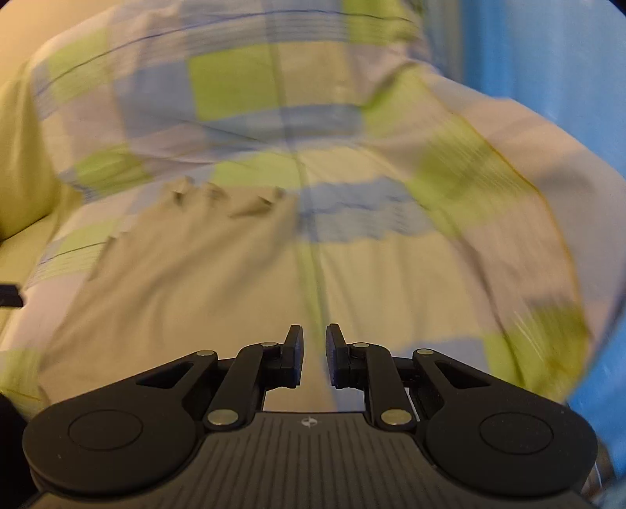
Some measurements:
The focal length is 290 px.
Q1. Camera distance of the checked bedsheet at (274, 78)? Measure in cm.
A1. Approximately 48.2 centimeters.

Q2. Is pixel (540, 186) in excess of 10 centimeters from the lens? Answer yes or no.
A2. Yes.

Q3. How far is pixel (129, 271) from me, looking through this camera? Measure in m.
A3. Approximately 0.326 meters.

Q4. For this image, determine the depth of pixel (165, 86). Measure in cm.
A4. Approximately 43.1 centimeters.

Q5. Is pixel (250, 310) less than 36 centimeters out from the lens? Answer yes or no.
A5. Yes.

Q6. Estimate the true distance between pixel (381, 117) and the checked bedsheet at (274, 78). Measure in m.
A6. Approximately 0.222 meters.

